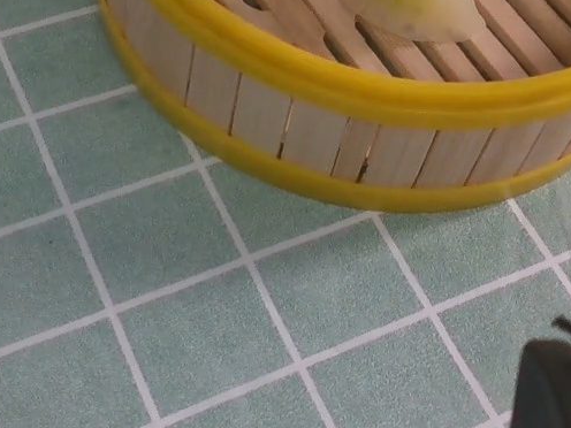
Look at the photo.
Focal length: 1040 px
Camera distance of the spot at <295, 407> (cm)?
I'd say 32.4 centimeters.

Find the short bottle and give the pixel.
I don't see a short bottle.

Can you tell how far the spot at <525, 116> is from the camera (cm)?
The spot at <525, 116> sits about 32.1 centimeters away.

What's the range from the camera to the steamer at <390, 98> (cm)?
The depth is 30.8 centimeters.

